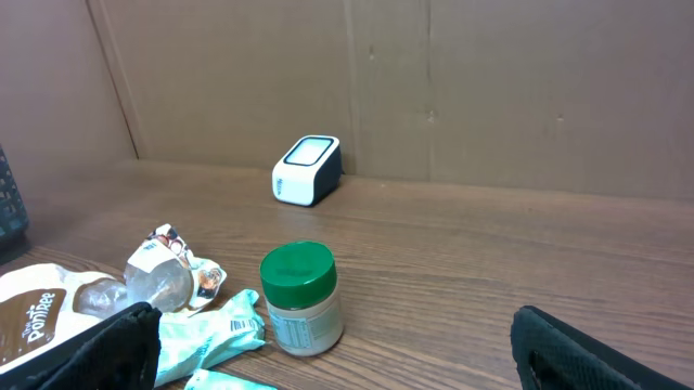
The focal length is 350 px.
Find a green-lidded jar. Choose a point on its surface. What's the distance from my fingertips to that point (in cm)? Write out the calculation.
Where the fingertips would meet: at (343, 322), depth ≈ 9.5 cm
Green-lidded jar: at (297, 267), depth ≈ 30.3 cm
Forward = object depth - fingertip depth = 30.3 - 9.5 = 20.8 cm
Right of the fingertips ≈ -4.0 cm
Down from the fingertips ≈ 2.8 cm
Distance = sqrt(forward^2 + right^2 + down^2) = sqrt(20.8^2 + (-4.0)^2 + 2.8^2) = 21.4 cm
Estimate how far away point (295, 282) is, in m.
0.285
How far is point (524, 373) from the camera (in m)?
0.092
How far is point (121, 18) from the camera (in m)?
0.837
